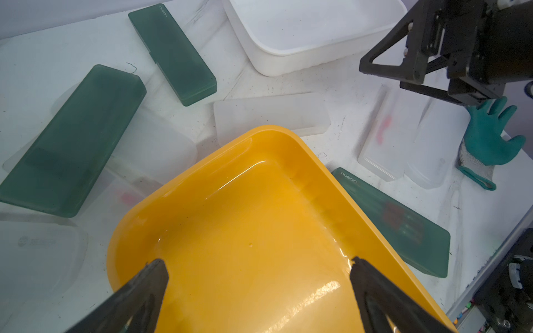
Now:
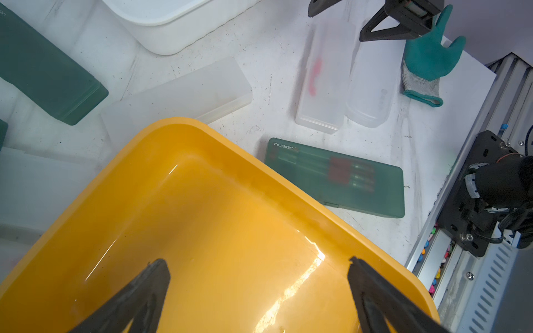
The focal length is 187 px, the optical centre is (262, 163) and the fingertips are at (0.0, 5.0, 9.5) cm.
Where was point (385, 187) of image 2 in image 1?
[431, 245]
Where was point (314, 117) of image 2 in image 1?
[377, 161]
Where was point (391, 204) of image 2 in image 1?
[434, 262]
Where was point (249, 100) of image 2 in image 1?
[324, 131]
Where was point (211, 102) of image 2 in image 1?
[297, 123]
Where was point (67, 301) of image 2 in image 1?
[153, 239]
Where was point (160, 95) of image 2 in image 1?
[259, 105]
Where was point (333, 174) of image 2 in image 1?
[386, 216]
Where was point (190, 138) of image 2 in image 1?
[278, 145]
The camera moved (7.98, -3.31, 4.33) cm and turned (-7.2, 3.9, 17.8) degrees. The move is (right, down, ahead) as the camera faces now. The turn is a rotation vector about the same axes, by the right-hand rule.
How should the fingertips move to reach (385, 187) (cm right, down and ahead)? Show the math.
In image 1: (431, 245)
Lens distortion: small
Corrected for the turn = (431, 245) rotated by (7.2, -3.9, -17.8) degrees = (417, 167)
Parallax in x = 417 - 385 = 32 px
Pixels from centre = 417 - 262 = 155 px
Depth = (focal length × move right - pixels from centre × move ahead) / parallax = (187 × 7.98 - 155 × 4.33) / 32 = (1492.26 - 671.15) / 32 = 821.11 / 32 = 25.7 cm
Right of the camera ≈ 16.9 cm
Down from the camera ≈ 3.1 cm
From the fingertips = (right, down, depth) - fingertips = (16.9, 3.1, 25.7) - (0.0, 5.0, 9.5) = (16.9, -1.9, 16.2) cm
Between the fingers? no
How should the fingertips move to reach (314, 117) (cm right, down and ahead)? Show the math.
In image 1: (377, 161)
Lens distortion: small
Corrected for the turn = (377, 161) rotated by (7.2, -3.9, -17.8) degrees = (353, 106)
Parallax in x = 353 - 314 = 39 px
Pixels from centre = 353 - 262 = 91 px
Depth = (focal length × move right - pixels from centre × move ahead) / parallax = (187 × 7.98 - 91 × 4.33) / 39 = (1492.26 - 394.03) / 39 = 1098.23 / 39 = 28.2 cm
Right of the camera ≈ 7.8 cm
Down from the camera ≈ -6.5 cm
From the fingertips = (right, down, depth) - fingertips = (7.8, -6.5, 28.2) - (0.0, 5.0, 9.5) = (7.8, -11.5, 18.7) cm
Between the fingers? no
